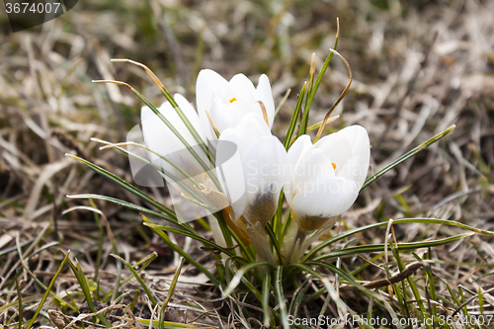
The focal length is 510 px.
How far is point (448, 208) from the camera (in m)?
0.28
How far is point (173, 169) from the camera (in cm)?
20.0
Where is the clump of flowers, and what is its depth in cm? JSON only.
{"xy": [252, 183], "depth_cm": 18.4}
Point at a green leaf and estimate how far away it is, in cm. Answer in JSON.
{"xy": [385, 224], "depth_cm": 19.8}
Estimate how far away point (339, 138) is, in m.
0.19
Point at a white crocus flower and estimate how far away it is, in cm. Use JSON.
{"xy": [252, 176], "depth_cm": 18.2}
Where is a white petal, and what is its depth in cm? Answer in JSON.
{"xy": [231, 171], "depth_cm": 18.3}
